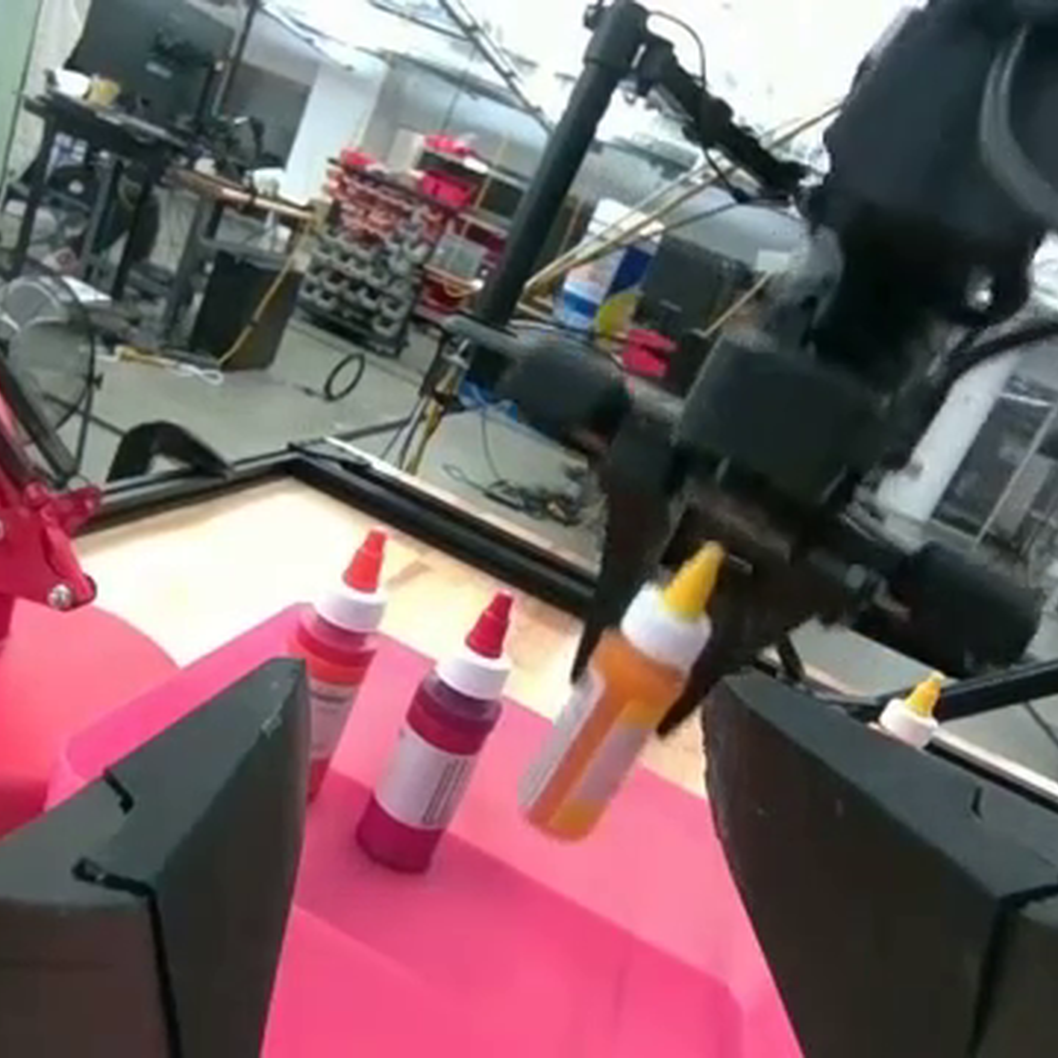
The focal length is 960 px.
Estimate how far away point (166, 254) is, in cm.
370.8
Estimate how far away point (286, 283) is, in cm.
374.7
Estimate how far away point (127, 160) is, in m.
3.492
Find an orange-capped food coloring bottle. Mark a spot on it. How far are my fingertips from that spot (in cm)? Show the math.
Where the fingertips would meet: pixel (519, 706), depth ≈ 11.0 cm
Orange-capped food coloring bottle: pixel (624, 697), depth ≈ 32.8 cm
Forward = object depth − fingertip depth = 32.8 − 11.0 = 21.8 cm
Right of the fingertips ≈ 5.6 cm
Down from the fingertips ≈ 3.5 cm
Distance = √(forward² + right² + down²) = √(21.8² + 5.6² + 3.5²) = 22.8 cm
